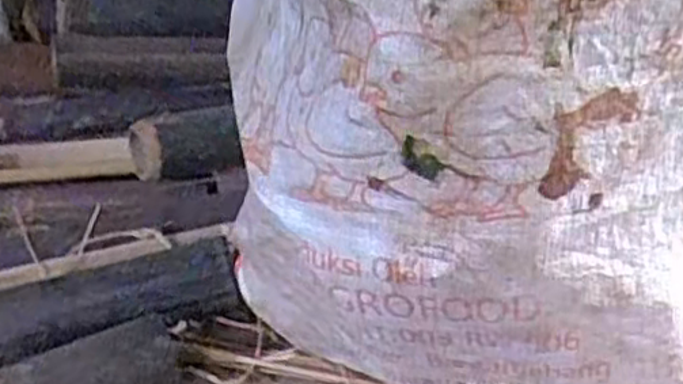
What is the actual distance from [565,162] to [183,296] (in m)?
0.46

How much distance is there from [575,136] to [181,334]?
493 mm

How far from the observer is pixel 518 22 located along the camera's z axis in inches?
17.06

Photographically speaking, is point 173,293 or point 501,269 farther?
point 173,293

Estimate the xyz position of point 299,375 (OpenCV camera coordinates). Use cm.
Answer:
(-3.9, 17.1, 80.3)

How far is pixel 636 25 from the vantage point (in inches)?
17.97

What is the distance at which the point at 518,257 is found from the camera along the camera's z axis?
0.49 metres

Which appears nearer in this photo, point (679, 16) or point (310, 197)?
point (679, 16)

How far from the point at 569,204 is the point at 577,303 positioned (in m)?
0.07

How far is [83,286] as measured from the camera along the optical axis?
82.4 cm

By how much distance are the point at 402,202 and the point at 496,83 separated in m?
0.09

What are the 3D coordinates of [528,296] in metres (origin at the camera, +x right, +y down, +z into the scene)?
(0.111, 0.062, 0.509)

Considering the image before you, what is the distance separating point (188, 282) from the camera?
82.8cm

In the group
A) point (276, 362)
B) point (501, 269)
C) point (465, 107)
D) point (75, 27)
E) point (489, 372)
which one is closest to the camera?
point (465, 107)

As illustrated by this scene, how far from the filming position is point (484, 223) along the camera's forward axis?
1.582 feet

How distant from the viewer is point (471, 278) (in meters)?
0.50

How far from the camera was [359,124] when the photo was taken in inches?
18.45

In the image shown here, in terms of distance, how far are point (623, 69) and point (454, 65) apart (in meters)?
0.10

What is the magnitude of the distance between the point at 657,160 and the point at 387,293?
0.18 meters

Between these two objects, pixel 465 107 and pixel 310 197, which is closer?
pixel 465 107

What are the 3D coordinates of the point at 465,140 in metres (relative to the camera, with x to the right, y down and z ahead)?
(0.066, -0.028, 0.459)

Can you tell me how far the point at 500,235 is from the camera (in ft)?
1.59

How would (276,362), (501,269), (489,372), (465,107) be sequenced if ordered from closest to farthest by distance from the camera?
(465,107) < (501,269) < (489,372) < (276,362)
